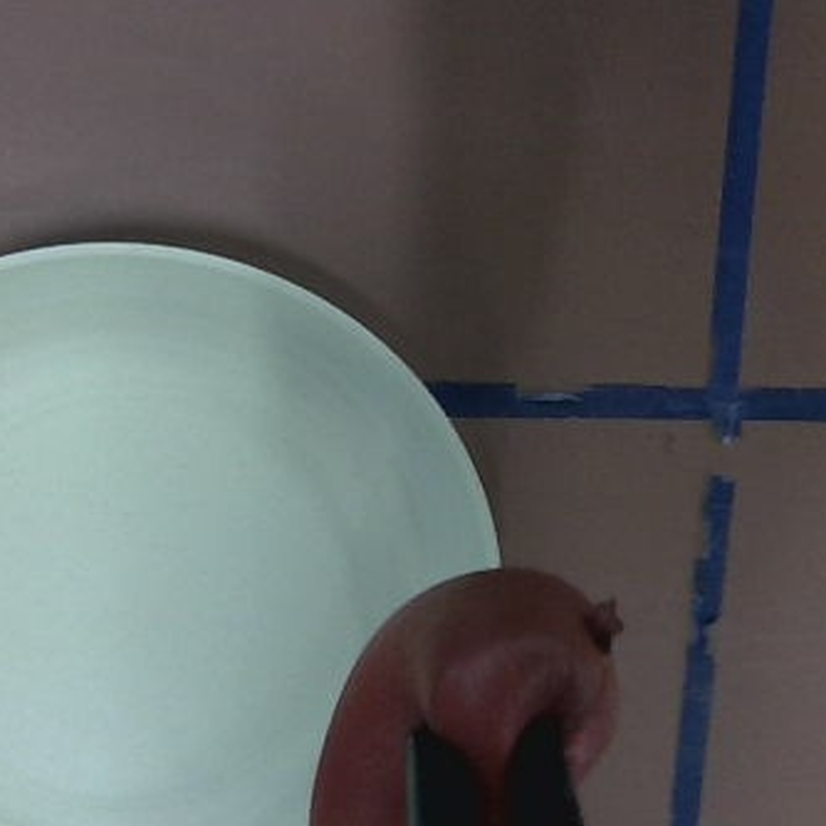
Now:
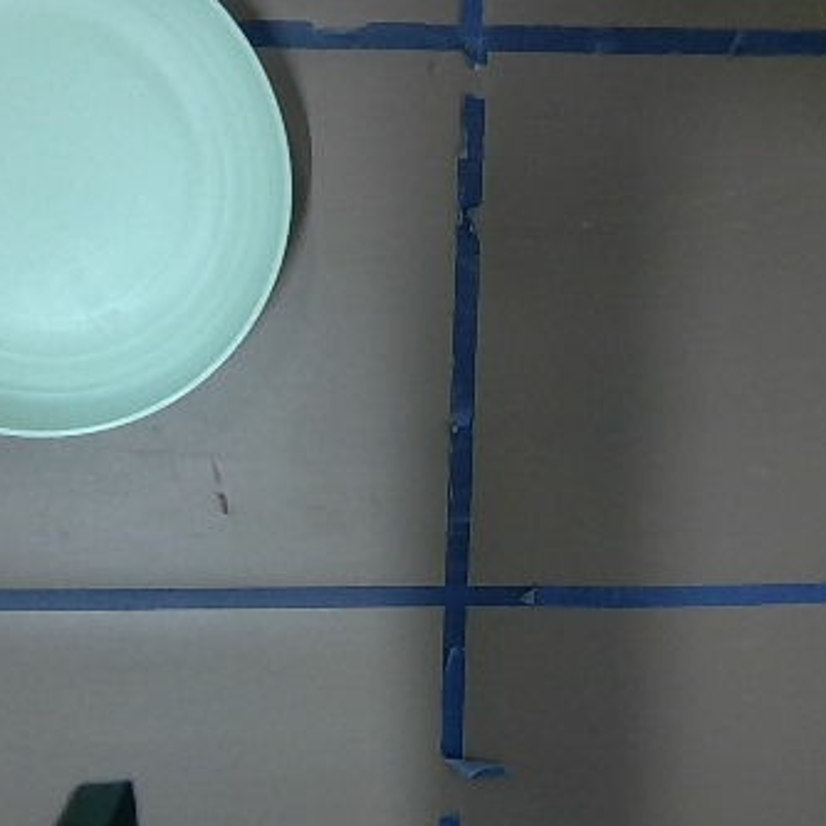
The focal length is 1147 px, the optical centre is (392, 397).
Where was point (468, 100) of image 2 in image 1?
[714, 483]
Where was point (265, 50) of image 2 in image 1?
[456, 420]
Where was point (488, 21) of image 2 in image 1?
[745, 382]
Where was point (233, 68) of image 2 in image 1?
[414, 454]
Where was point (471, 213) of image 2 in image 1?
[707, 630]
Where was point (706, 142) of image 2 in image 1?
out of view
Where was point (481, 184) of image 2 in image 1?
[724, 591]
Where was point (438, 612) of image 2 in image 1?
out of view
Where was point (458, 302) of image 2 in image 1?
[687, 744]
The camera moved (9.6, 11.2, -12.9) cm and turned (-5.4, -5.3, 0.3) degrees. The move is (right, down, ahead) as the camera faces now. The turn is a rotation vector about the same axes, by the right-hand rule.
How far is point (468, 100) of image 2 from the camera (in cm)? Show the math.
Match in image 1: (714, 483)
Lens distortion: small
Corrected for the turn = (714, 483) rotated by (5.4, 5.3, -0.3) degrees = (831, 374)
Parallax in x = 831 - 468 = 363 px
Pixels from centre = 831 - 392 = 439 px
Depth = (focal length * move right - pixels from centre * move ahead) / parallax = (1147 * 9.6 - 439 * (-12.9)) / 363 = (11011.2 - (-5663.1)) / 363 = 16674.3 / 363 = 45.9 cm
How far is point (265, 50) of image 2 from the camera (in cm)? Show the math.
Match in image 1: (456, 420)
Lens distortion: small
Corrected for the turn = (456, 420) rotated by (5.4, 5.3, -0.3) degrees = (564, 311)
Parallax in x = 564 - 265 = 299 px
Pixels from centre = 564 - 392 = 172 px
Depth = (focal length * move right - pixels from centre * move ahead) / parallax = (1147 * 9.6 - 172 * (-12.9)) / 299 = (11011.2 - (-2218.8)) / 299 = 13230 / 299 = 44.2 cm
